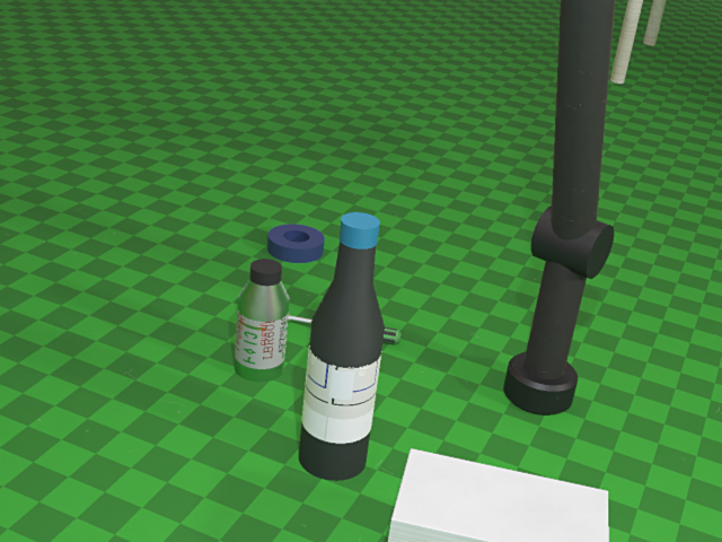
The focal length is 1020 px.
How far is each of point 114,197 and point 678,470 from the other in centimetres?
77.6

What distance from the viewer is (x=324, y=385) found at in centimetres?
82.8

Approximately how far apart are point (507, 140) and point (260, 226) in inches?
21.98

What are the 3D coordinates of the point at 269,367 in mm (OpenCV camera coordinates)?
(-89, 93, 981)

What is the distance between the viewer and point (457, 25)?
234.2cm

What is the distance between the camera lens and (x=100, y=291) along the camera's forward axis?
1.106 m

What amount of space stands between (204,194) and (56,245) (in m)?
0.236

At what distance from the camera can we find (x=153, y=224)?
1.266 metres

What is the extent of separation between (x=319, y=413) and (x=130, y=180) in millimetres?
649

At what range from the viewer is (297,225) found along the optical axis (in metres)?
1.263

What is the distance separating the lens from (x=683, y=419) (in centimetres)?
100.8

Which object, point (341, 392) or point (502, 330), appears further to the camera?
point (502, 330)

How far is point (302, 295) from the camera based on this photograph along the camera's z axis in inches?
45.16

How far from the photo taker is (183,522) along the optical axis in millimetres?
804

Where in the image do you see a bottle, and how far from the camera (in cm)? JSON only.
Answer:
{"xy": [343, 359], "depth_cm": 81.2}

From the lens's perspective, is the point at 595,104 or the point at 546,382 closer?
the point at 595,104

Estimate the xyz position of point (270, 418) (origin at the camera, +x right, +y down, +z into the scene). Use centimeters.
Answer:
(-8.4, 13.5, 93.7)
